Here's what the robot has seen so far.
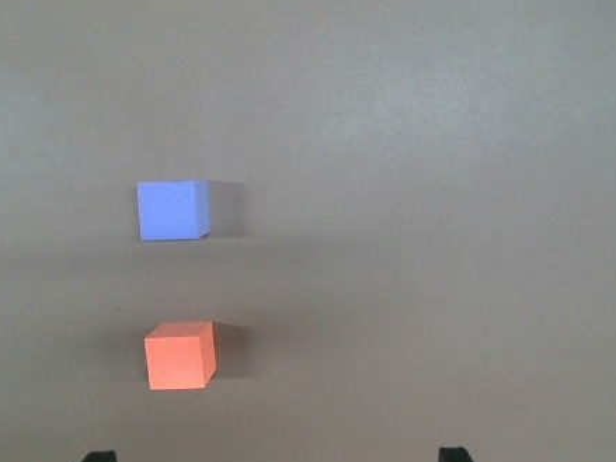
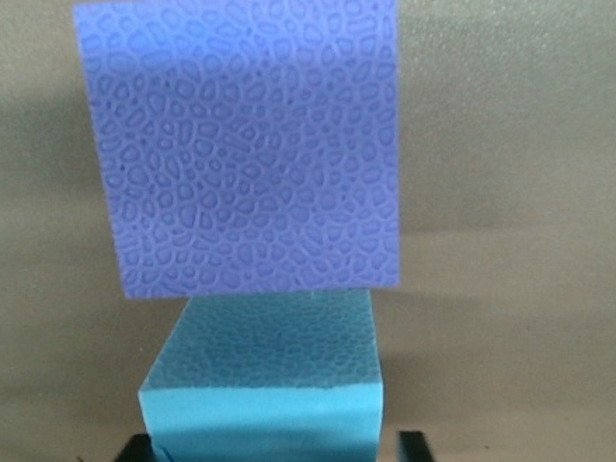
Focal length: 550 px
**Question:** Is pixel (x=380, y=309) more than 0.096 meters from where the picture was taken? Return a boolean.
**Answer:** True

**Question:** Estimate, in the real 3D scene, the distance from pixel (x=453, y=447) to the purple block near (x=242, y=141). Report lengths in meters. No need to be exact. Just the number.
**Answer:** 0.15

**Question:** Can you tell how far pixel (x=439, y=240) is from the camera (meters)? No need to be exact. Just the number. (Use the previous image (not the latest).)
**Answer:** 0.62

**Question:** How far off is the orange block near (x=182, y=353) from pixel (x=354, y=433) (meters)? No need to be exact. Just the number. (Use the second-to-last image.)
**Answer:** 0.24

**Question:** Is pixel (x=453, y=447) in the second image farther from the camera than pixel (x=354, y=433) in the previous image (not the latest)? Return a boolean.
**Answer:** False

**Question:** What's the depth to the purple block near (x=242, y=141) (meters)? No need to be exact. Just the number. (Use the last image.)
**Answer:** 0.11

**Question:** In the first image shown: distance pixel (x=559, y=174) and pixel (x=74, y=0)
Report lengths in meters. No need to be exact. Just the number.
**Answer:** 0.57

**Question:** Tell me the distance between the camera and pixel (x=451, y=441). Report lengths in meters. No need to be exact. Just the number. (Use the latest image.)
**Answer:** 0.20

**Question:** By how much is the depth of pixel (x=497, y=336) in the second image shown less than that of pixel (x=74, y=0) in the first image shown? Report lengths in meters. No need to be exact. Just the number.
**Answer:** 0.42

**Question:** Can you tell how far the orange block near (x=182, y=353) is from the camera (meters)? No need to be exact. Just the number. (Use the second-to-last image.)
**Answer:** 0.59

